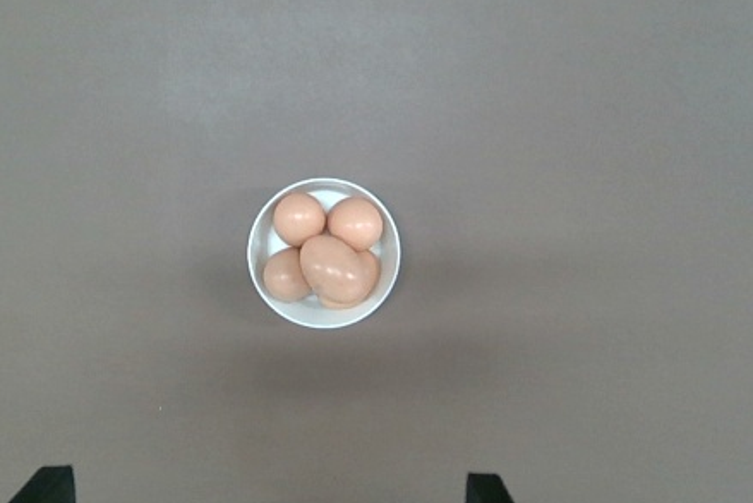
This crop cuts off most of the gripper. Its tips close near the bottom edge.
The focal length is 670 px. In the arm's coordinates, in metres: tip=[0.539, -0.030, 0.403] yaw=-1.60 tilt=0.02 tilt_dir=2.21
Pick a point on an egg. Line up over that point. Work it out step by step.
Egg: pixel (299, 213)
Where the gripper would land: (307, 264)
Error right in the image ~ -0.005 m
Error up in the image ~ 0.038 m
Image right, in the arm's axes = (cos(yaw), sin(yaw)) = (cos(-1.60), sin(-1.60)) = (-0.029, -1.000)
Image up, in the arm's axes = (-sin(yaw), cos(yaw)) = (1.000, -0.029)
Move = error right * image right + error up * image up = -0.005 * (-0.029, -1.000) + 0.038 * (1.000, -0.029) = (0.038, 0.004) m
New position = tip + move = (0.539, -0.030) + (0.038, 0.004) = (0.577, -0.026) m
Distance to move = sqrt(0.038**2 + 0.004**2) = 0.038 m
Lined up already (within 0.02 m)? 0.038 >= 0.02, so no
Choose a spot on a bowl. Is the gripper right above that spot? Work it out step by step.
Bowl: pixel (309, 313)
Where the gripper would land: (307, 264)
Error right in the image ~ 0.001 m
Error up in the image ~ -0.043 m
Image right, in the arm's axes = (cos(yaw), sin(yaw)) = (cos(-1.60), sin(-1.60)) = (-0.029, -1.000)
Image up, in the arm's axes = (-sin(yaw), cos(yaw)) = (1.000, -0.029)
Move = error right * image right + error up * image up = 0.001 * (-0.029, -1.000) + (-0.043) * (1.000, -0.029) = (-0.043, 0.000) m
New position = tip + move = (0.539, -0.030) + (-0.043, 0.000) = (0.496, -0.030) m
Distance to move = sqrt((-0.043)**2 + 0.000**2) = 0.043 m
Lined up (within 0.02 m)? 0.043 >= 0.02, so no
